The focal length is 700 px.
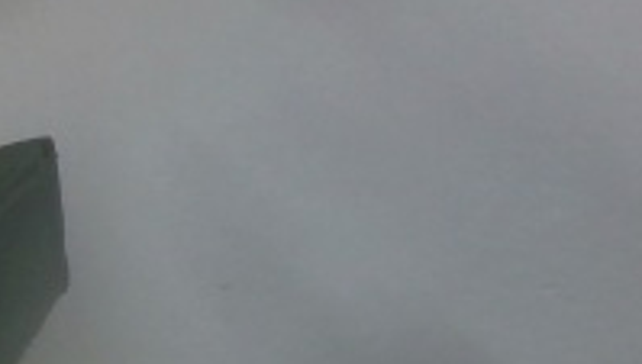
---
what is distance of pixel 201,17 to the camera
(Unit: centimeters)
18.8
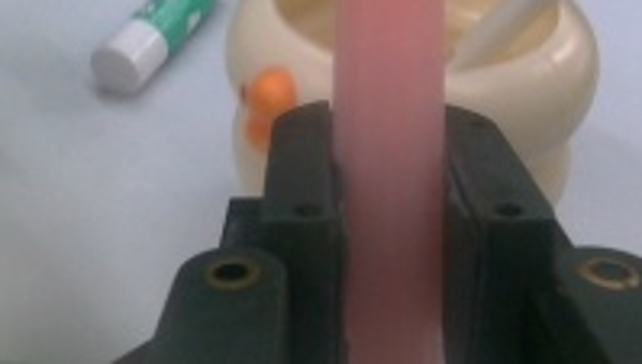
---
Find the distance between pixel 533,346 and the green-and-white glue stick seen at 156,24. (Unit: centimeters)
27.3
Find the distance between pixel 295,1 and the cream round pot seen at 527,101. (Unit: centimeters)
8.1
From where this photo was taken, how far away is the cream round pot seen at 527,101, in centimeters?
16.3
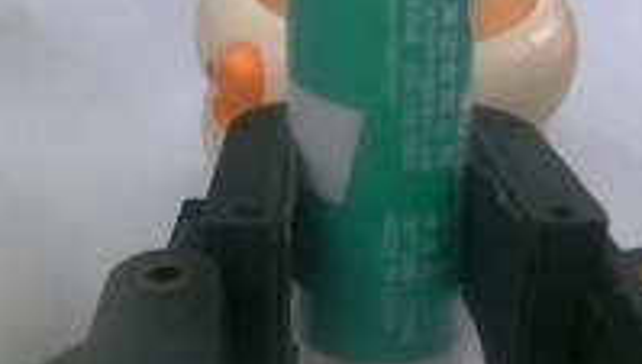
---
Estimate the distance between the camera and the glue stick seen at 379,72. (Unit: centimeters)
8.6
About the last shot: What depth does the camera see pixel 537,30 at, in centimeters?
16.6
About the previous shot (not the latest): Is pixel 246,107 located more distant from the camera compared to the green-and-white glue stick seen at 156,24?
no
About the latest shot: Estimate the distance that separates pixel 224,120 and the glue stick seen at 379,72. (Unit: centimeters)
8.9
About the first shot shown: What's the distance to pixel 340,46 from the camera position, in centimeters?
18.3
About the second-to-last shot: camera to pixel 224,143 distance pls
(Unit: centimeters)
28.8
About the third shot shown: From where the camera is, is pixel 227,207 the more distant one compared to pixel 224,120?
no
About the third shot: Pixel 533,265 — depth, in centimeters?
7.5
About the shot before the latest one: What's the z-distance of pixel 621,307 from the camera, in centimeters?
6.6
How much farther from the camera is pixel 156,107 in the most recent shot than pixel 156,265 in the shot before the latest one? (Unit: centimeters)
5.0
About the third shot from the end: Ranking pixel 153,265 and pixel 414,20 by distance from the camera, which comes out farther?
pixel 414,20
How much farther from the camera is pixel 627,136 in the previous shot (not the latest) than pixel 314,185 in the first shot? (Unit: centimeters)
13.7
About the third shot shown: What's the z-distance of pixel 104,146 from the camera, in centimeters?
27.2
